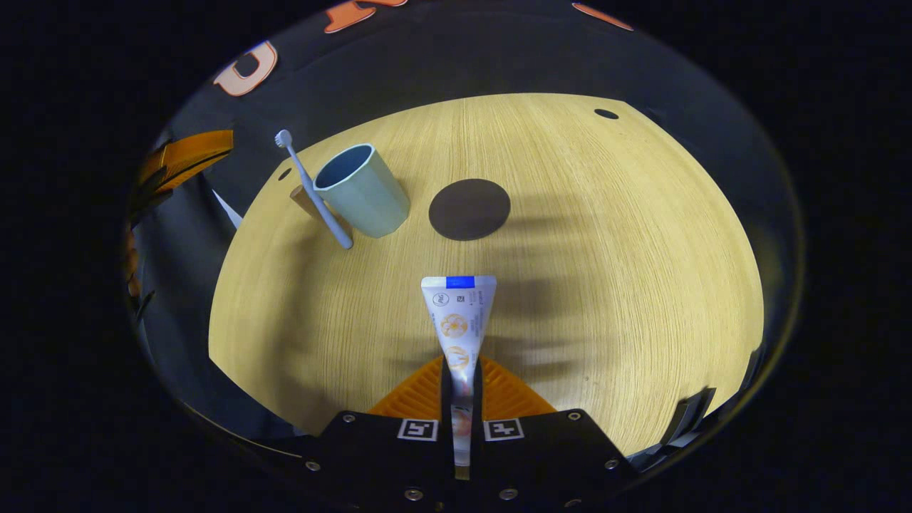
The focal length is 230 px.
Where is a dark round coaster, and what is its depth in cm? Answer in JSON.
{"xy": [469, 209], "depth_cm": 24.1}
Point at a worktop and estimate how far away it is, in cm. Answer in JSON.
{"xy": [605, 284], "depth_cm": 17.4}
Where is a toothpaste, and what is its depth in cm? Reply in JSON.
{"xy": [457, 321], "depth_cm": 11.6}
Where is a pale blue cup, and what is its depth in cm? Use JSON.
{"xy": [363, 189], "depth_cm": 19.0}
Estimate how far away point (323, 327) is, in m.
0.23
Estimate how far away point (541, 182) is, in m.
0.23
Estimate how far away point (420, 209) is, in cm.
26.0
